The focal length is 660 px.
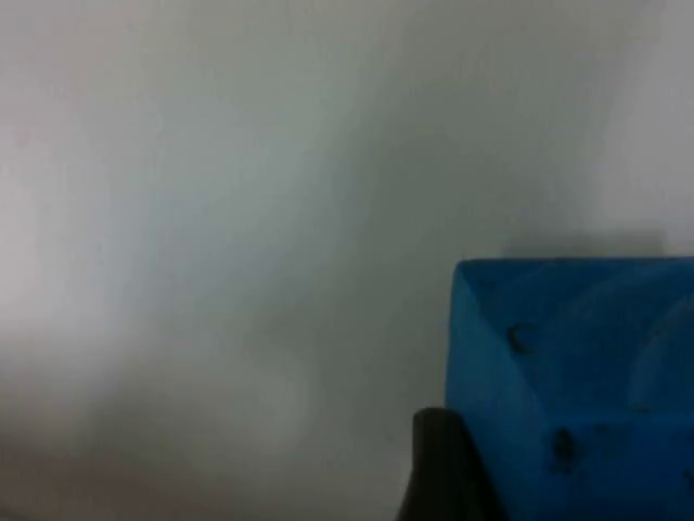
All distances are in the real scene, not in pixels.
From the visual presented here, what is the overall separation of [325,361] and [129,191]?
58mm

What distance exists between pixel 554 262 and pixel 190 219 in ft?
0.258

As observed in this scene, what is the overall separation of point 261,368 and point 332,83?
6.6cm

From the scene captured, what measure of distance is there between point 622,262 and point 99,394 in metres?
0.111

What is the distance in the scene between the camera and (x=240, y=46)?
146 mm

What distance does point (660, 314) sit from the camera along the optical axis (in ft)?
0.322

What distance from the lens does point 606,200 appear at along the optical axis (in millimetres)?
148

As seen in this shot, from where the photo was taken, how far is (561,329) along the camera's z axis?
0.095m

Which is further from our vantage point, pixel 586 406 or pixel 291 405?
pixel 291 405

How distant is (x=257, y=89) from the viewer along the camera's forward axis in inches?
5.83

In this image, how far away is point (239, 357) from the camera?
0.485ft

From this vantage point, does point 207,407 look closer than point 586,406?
No

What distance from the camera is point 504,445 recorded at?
0.292ft

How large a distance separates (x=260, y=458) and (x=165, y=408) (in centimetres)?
2.4

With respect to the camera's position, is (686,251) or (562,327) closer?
(562,327)

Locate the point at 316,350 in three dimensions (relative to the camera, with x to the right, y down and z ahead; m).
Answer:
(-0.007, 0.016, 0.149)

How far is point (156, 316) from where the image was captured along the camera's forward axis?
14.6 centimetres

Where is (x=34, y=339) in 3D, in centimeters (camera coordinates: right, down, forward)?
(-6.8, 1.3, 14.7)

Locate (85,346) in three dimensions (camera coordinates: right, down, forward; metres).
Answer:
(-0.057, 0.015, 0.147)

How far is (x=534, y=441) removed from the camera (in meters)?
0.079

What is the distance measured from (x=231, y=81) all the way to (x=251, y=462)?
8.5 centimetres
